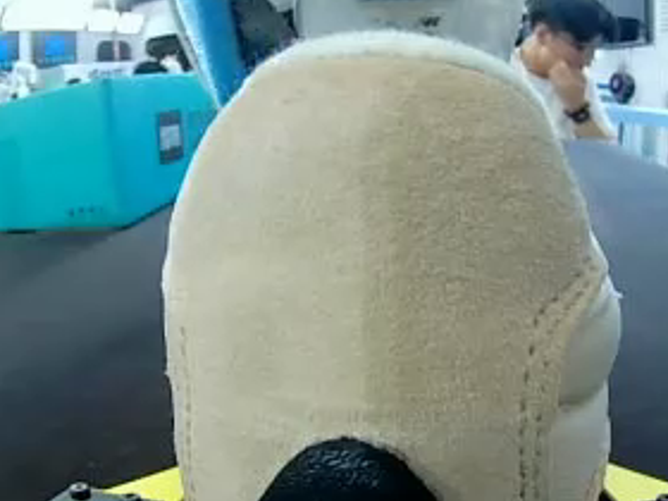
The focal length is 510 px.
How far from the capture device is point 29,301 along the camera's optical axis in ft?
0.98

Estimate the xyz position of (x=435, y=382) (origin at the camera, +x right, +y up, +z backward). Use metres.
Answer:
(0.013, -0.017, -0.064)

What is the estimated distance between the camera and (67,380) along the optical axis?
209mm

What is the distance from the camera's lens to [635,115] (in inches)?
69.38

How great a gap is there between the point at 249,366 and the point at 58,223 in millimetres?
471

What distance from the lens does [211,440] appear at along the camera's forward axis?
0.257 ft

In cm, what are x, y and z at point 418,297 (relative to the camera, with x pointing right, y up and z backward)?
(1.1, -0.6, -6.4)

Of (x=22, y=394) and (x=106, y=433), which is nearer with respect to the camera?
(x=106, y=433)

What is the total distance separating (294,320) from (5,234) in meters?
0.53

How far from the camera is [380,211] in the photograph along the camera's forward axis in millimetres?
66

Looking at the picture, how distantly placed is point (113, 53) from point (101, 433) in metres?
7.19

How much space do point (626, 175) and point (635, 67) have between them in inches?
205.22

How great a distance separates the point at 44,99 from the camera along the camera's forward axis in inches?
16.30

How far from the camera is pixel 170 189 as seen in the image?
1.724 ft

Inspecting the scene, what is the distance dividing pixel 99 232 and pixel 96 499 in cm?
39.7

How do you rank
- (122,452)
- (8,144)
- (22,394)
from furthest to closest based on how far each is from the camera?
(8,144), (22,394), (122,452)

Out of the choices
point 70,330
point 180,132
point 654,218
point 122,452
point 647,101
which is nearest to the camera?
point 122,452

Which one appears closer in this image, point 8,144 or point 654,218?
point 654,218

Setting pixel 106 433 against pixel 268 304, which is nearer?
pixel 268 304

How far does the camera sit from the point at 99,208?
1.455 ft

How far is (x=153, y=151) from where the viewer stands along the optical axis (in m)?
0.49

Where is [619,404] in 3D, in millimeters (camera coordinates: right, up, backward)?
(109, -60, -166)

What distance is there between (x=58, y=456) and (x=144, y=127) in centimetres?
37.4
